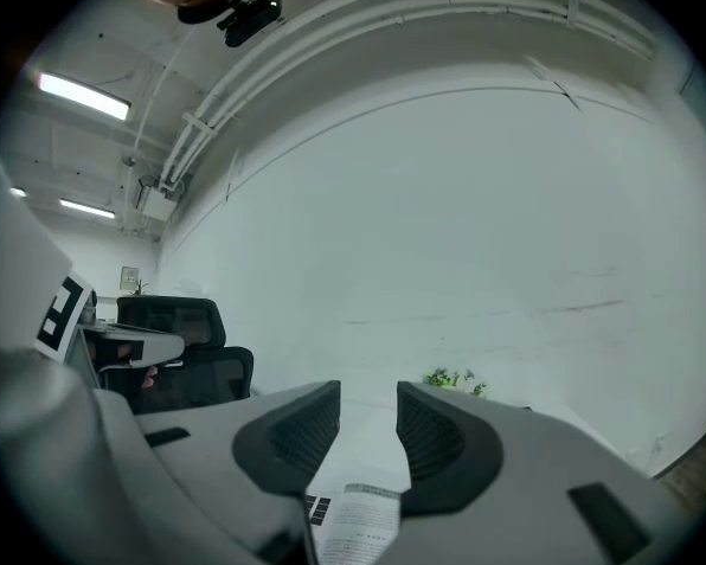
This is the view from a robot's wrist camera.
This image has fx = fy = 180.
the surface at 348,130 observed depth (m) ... 0.827
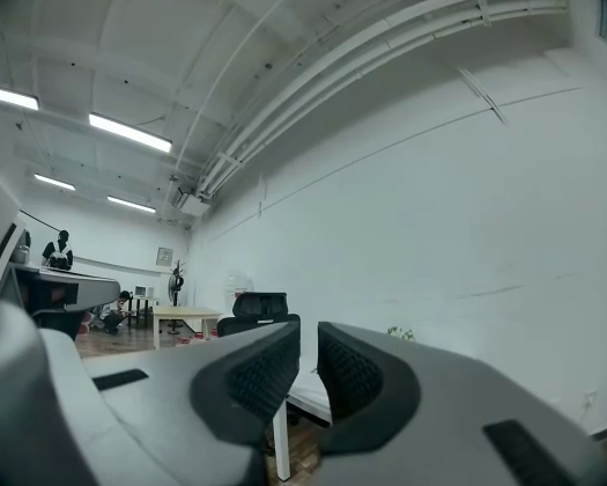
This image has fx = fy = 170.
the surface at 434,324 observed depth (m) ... 0.782
